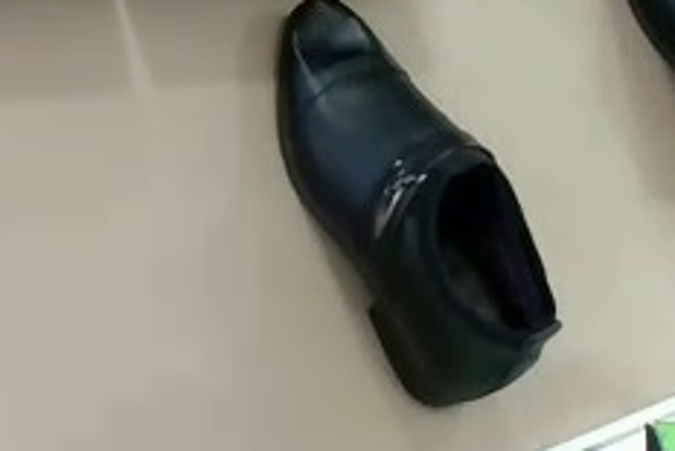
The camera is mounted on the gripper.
The shoe at (411, 199) is how far from the camera? Use a full sentence. -> The photo places the shoe at (411, 199) at a depth of 22.5 inches.
teleop here, will the shoe at (411, 199) fit between the pads at 8 inches open? Reply YES or NO. -> YES
